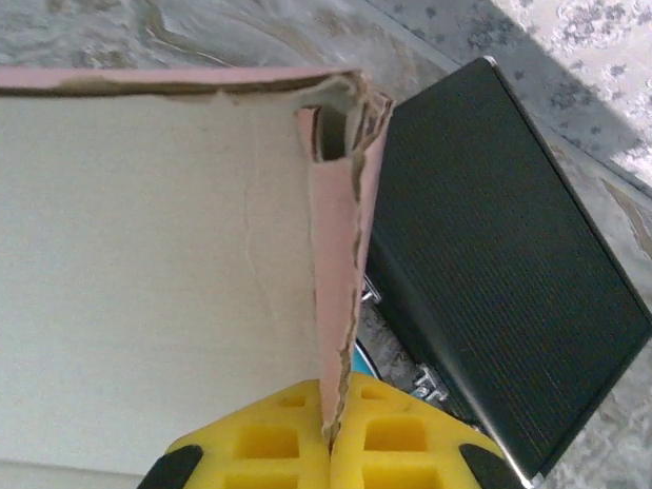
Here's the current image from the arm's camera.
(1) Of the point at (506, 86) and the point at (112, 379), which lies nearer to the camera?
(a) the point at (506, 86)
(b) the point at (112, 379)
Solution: (b) the point at (112, 379)
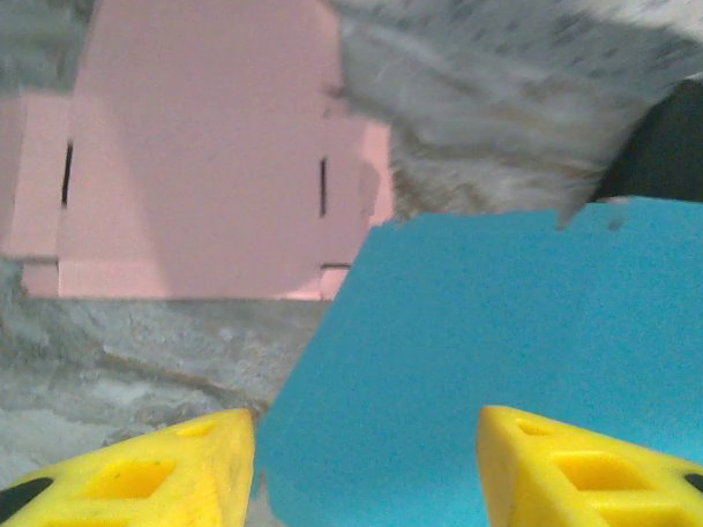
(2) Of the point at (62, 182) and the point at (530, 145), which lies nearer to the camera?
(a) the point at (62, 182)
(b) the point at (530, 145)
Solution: (a) the point at (62, 182)
